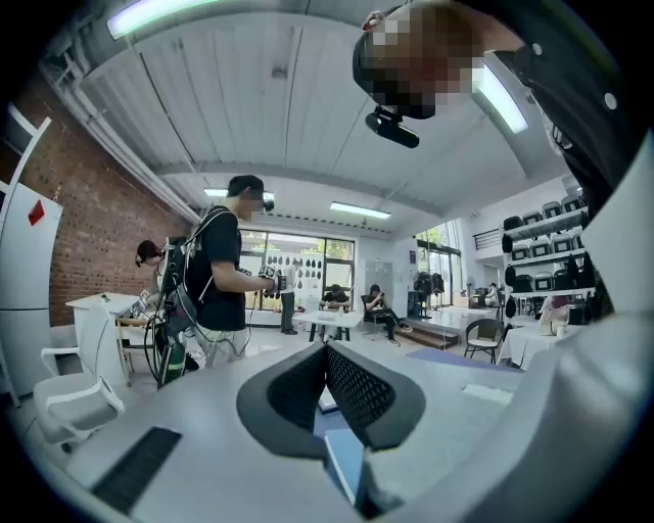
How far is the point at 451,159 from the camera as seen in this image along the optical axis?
169.0cm

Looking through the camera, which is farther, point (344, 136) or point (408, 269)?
point (408, 269)

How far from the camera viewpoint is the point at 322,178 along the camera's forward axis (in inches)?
94.72

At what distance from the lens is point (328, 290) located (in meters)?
4.580

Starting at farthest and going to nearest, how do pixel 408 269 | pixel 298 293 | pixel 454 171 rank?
pixel 408 269
pixel 298 293
pixel 454 171

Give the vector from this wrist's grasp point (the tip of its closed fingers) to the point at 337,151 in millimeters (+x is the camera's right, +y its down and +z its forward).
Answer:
(131, -1615, 1814)

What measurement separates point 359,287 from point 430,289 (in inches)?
113.35

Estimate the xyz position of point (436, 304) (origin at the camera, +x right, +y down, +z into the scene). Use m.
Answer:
(4.509, 1.802, 5.527)

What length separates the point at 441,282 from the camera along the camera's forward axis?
5.231 meters

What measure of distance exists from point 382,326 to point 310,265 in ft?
8.872

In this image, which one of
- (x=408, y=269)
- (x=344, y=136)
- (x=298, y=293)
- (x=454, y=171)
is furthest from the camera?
(x=408, y=269)

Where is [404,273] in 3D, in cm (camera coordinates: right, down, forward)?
(272.3, 41.9, 519.9)

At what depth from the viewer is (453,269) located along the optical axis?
5.967 metres

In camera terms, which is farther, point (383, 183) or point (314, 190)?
point (314, 190)

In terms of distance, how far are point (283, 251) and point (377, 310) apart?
2958mm

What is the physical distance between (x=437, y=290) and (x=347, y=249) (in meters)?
3.827

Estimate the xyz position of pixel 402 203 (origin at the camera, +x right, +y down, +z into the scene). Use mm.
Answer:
(1489, -1164, 2834)

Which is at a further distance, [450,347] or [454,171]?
[450,347]

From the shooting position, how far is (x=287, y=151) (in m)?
1.921

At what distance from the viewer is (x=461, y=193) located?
237.8cm

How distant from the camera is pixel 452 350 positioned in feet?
7.495

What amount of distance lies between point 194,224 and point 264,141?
10.944 feet

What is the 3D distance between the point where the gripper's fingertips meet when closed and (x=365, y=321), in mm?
3877

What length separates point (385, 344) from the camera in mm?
2835

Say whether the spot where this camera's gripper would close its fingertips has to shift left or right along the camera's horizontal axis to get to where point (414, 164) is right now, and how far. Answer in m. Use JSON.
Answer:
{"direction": "right", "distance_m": 1.326}

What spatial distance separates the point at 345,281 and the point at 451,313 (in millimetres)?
4045

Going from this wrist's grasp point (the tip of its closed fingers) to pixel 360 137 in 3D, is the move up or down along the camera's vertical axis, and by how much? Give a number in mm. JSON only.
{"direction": "up", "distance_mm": 1647}
